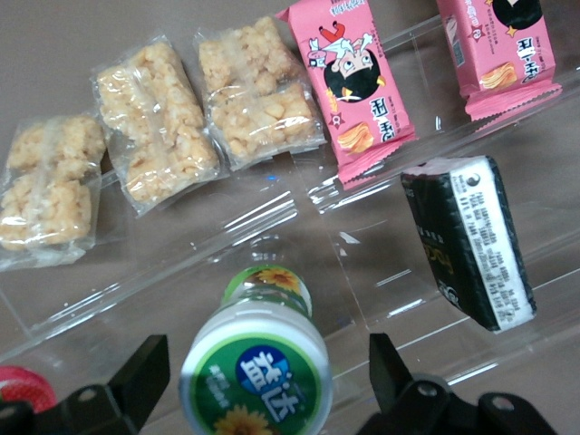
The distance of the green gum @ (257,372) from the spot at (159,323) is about 7.9 inches.
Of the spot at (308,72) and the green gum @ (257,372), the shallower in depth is the green gum @ (257,372).
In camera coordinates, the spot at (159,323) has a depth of 11.5 inches.
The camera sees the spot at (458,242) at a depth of 5.8 inches.
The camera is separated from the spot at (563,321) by 11.6 inches.
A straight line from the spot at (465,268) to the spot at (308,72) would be 5.7 inches long.
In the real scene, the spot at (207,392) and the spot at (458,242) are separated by 4.6 inches, point to point.
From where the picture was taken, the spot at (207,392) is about 4.8 inches away.
